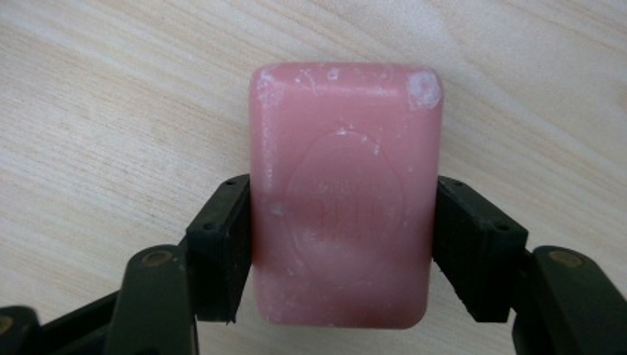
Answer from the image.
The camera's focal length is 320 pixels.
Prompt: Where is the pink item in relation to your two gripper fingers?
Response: The pink item is between your two black gripper fingers.

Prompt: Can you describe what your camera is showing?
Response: A pink bar of soap with whitish marks is between two black gripper fingers, above a light wood-grain surface.

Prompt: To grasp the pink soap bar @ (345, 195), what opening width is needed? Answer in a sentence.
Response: It measures about 4.7 centimetres.

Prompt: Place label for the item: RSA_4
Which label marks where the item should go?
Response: The item should go to the place labelled RSA_4.

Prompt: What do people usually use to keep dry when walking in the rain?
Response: An umbrella

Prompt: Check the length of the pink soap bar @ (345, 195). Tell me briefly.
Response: 6.8 centimetres or so.

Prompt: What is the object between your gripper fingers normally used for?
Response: Washing hands or body

